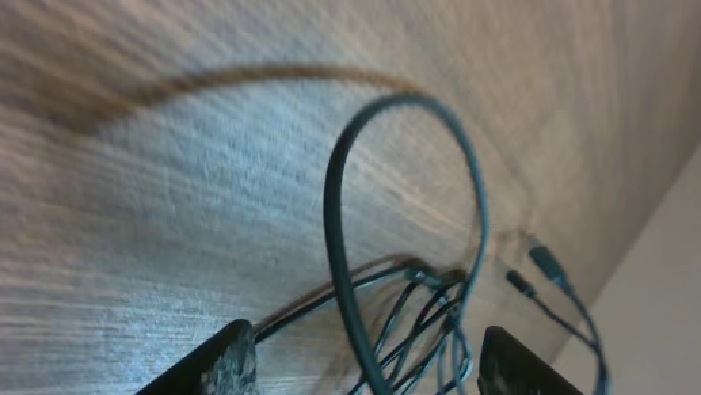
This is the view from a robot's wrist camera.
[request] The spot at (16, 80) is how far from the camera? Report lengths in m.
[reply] From where the picture was taken, the spot at (16, 80) is about 0.081 metres away.
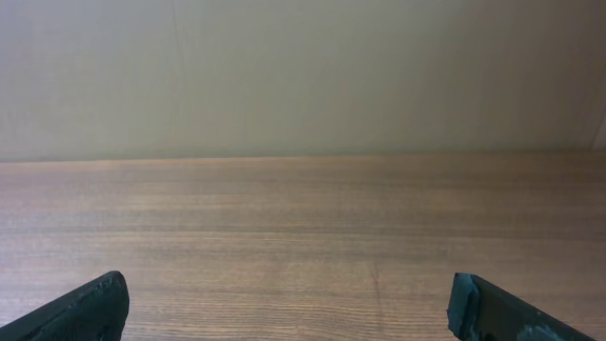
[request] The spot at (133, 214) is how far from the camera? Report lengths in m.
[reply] From where the picture was taken, the spot at (133, 214) is about 0.472 metres away.
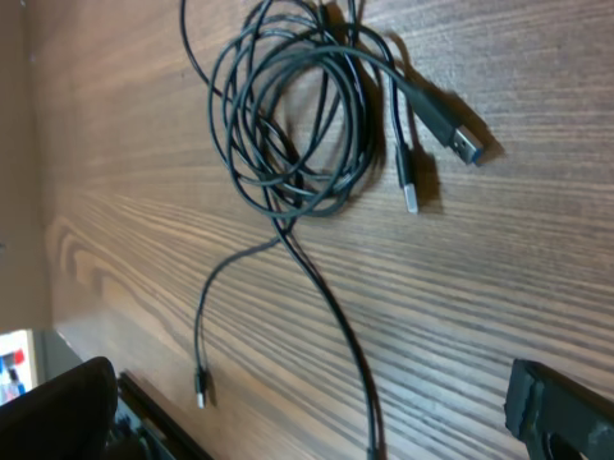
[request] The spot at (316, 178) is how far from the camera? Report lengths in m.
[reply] From where the picture was taken, the spot at (316, 178) is about 0.245 metres away.
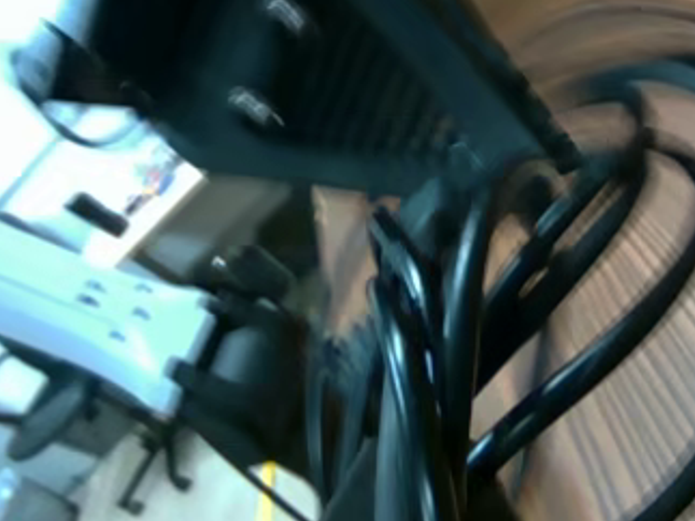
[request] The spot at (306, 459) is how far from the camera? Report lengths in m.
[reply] From where the picture was taken, the spot at (306, 459) is about 0.449 metres away.
